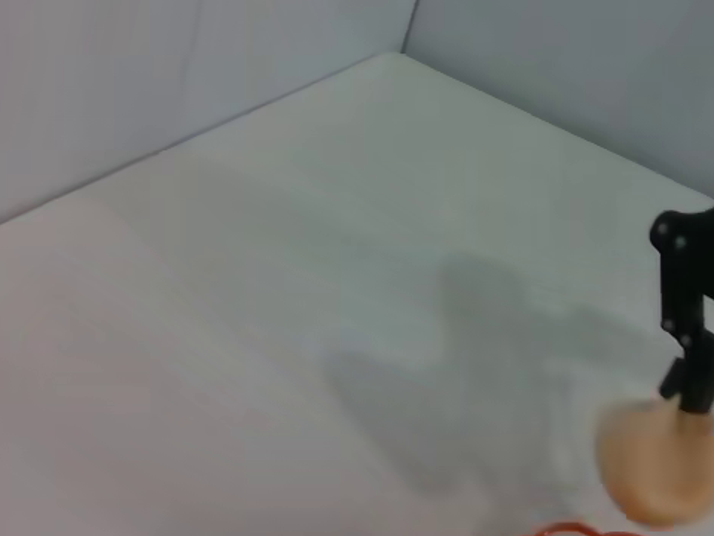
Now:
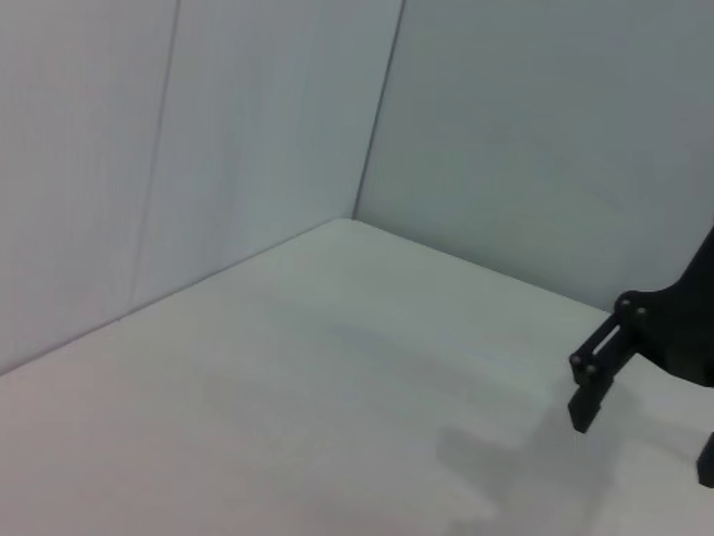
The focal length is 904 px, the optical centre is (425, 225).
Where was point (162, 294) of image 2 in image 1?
[208, 125]
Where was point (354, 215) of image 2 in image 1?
[404, 48]
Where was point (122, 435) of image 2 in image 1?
[171, 277]
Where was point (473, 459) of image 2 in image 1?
[522, 324]
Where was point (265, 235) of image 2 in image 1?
[313, 68]
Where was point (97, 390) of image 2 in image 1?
[144, 227]
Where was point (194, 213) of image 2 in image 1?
[243, 42]
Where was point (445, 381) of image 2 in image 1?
[495, 240]
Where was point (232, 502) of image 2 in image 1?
[283, 355]
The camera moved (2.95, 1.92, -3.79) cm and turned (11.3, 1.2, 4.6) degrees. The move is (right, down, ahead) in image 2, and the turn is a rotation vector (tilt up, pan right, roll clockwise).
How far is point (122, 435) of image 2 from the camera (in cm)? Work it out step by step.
Match in image 1: (171, 277)
Lens distortion: small
Without the rotation = (171, 277) rotated by (-11.3, -1.2, -4.6) degrees = (154, 483)
Disparity in y = 483 - 435 = 48 px
Pixels from centre = 483 - 225 = 258 px
Depth = (focal length * move down - pixels from centre * move ahead) / disparity = (904 * 1.92 - 258 * (-3.79)) / 48 = (1735.68 - (-977.82)) / 48 = 2713.5 / 48 = 56.5 cm
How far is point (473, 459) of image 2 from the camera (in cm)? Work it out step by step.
Match in image 1: (522, 324)
Lens distortion: small
Without the rotation = (522, 324) rotated by (-11.3, -1.2, -4.6) degrees = (522, 502)
Disparity in x = 522 - 473 = 49 px
Pixels from centre = 522 - 425 = 97 px
Depth = (focal length * move right - pixels from centre * move ahead) / disparity = (904 * 2.95 - 97 * (-3.79)) / 49 = (2666.8 - (-367.63)) / 49 = 3034.43 / 49 = 61.9 cm
